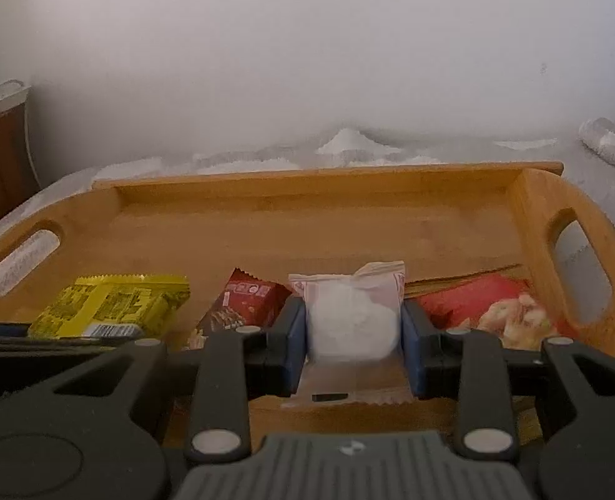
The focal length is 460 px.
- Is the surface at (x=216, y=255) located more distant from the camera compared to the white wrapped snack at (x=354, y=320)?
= yes
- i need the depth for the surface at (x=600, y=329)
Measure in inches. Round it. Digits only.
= 6
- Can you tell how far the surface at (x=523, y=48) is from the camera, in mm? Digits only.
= 421
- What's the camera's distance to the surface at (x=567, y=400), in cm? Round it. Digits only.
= 7
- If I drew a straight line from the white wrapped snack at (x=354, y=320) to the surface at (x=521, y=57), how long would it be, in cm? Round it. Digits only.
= 43
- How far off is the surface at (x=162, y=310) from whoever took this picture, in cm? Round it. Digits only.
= 21
